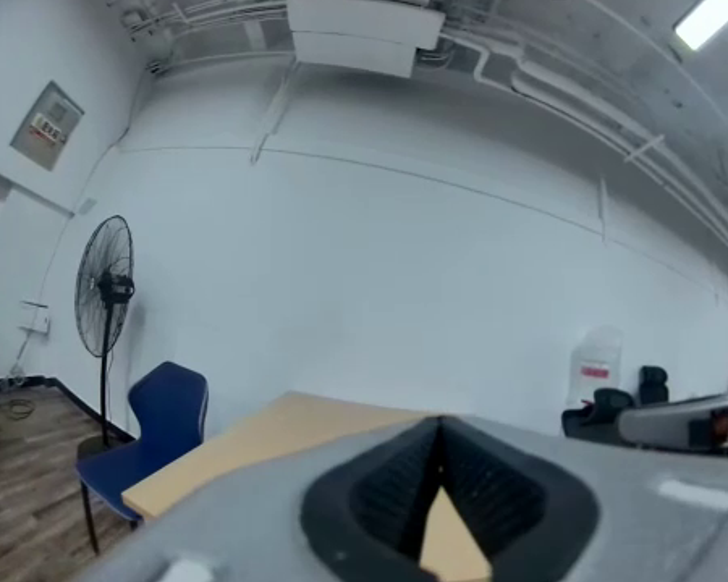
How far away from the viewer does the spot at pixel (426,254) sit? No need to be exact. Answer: 130 centimetres
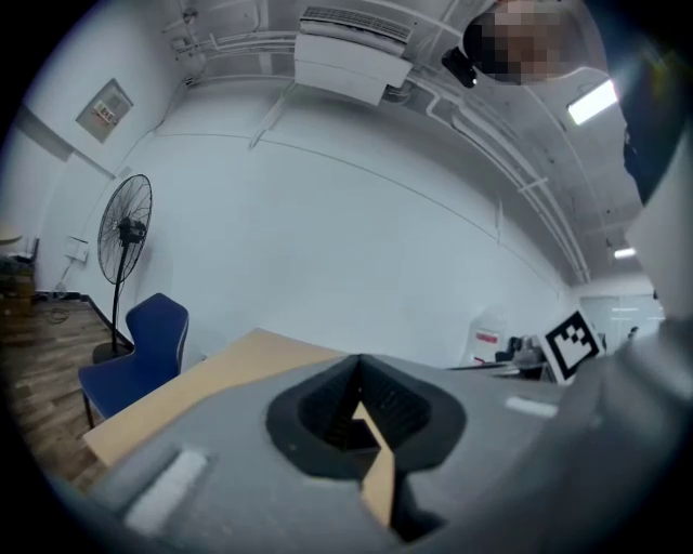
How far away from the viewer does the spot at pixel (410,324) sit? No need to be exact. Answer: 112 centimetres
